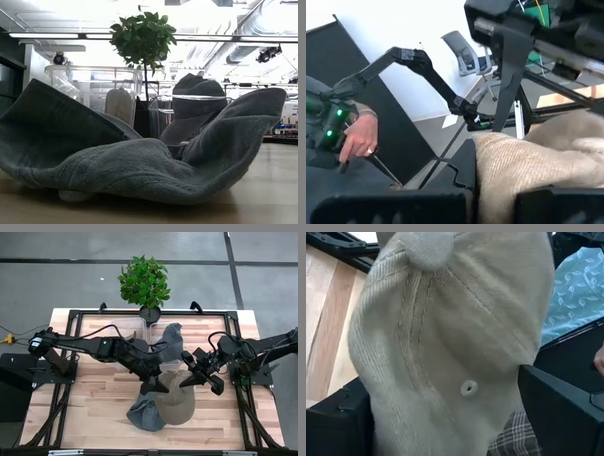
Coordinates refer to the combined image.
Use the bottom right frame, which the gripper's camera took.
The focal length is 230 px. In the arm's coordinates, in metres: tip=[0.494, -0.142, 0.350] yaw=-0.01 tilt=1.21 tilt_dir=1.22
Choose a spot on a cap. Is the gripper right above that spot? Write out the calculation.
Cap: pixel (454, 326)
Going straight down, the gripper lands at: (469, 375)
Error right in the image ~ -0.026 m
Error up in the image ~ 0.004 m
Image right, in the arm's axes = (cos(yaw), sin(yaw)) = (cos(-0.01), sin(-0.01)) = (1.000, -0.010)
Image up, in the arm's axes = (-sin(yaw), cos(yaw)) = (0.010, 1.000)
Move = error right * image right + error up * image up = -0.026 * (1.000, -0.010) + 0.004 * (0.010, 1.000) = (-0.026, 0.004) m
Target = tip + move = (0.494, -0.142) + (-0.026, 0.004) = (0.468, -0.138) m
Length of the move = sqrt((-0.026)**2 + 0.004**2) = 0.026 m
Lined up (within 0.02 m)? 0.026 >= 0.02, so no
